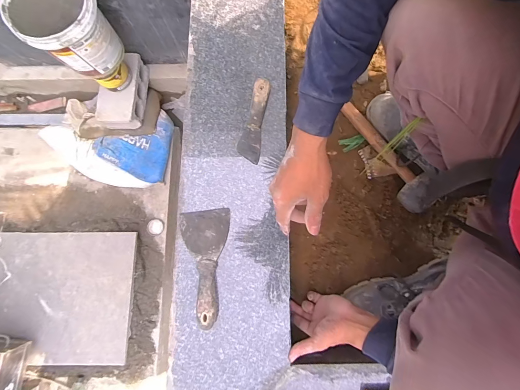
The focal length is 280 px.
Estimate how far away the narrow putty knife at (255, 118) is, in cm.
56.2
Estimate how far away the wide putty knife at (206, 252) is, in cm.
50.1
